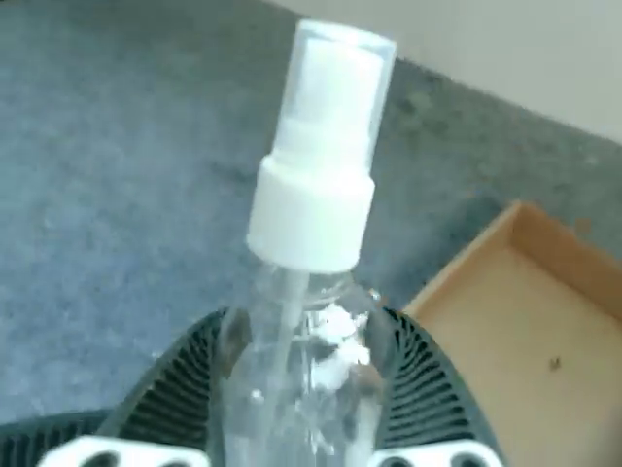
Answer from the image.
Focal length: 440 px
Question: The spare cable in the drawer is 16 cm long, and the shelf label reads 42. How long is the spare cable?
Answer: 16 cm

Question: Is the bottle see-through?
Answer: Yes, the bottle's body is clear.

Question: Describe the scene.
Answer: A clear spray bottle with a white top and a clear cap sits between the dark ribbed fingers of a gripper. Behind it is a blue-grey surface, with a shallow tan tray or box on the right. A pale area fills the upper right corner.

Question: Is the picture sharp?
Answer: No, the picture is rather soft and blurry.

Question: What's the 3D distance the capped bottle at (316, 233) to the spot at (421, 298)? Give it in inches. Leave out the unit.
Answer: 7.0

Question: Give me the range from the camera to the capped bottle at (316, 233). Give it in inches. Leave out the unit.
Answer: 3.6

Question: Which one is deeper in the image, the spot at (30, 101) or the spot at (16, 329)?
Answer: spot at (30, 101)

